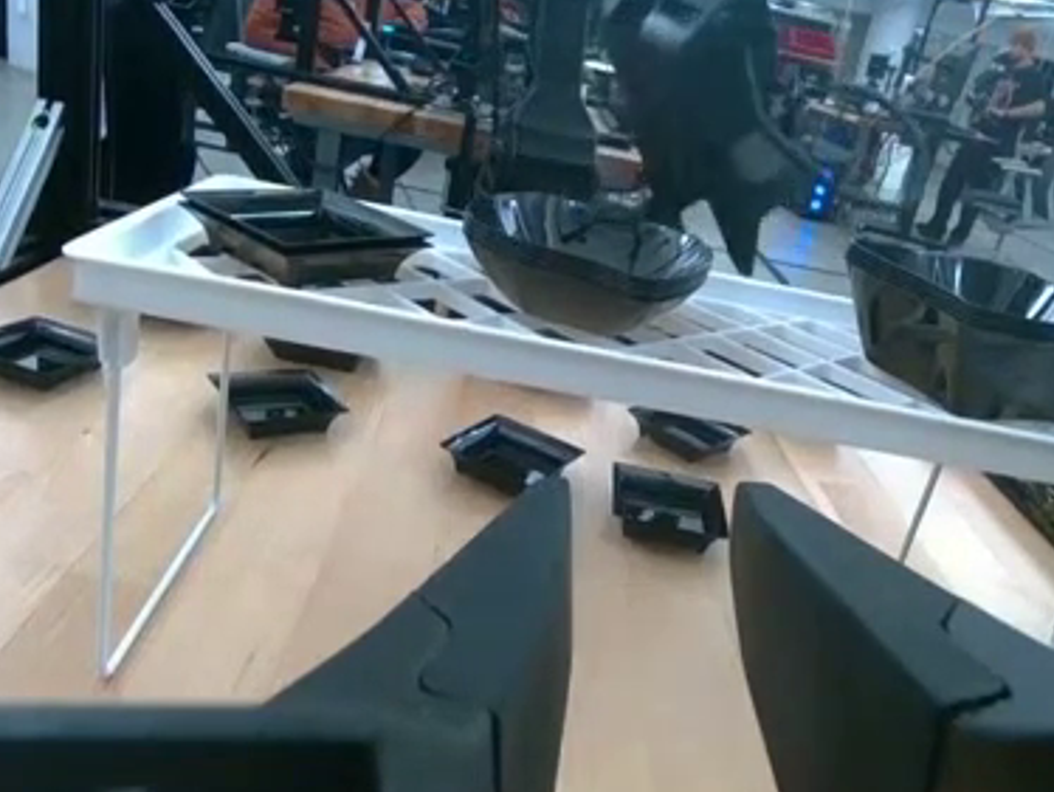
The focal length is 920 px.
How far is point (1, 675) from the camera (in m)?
0.29
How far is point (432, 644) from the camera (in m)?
0.07
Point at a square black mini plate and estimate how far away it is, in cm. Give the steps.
Location: (503, 452)
Edge pixels: (457, 433), (553, 475)
Span in pixels = sqrt((553 - 457)**2 + (475 - 433)**2) = 105 px
Actual span ~ 5.6 cm
Distance = focal length * actual span / span in pixels = 920 * 5.6 / 105 = 49.1 cm
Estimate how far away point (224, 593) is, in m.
0.35
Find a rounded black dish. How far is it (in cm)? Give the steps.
Location: (593, 266)
Edge pixels: (467, 234), (694, 291)
Span in pixels = sqrt((694 - 467)**2 + (291 - 234)**2) = 234 px
Actual span ~ 7.1 cm
Distance = focal length * actual span / span in pixels = 920 * 7.1 / 234 = 27.9 cm
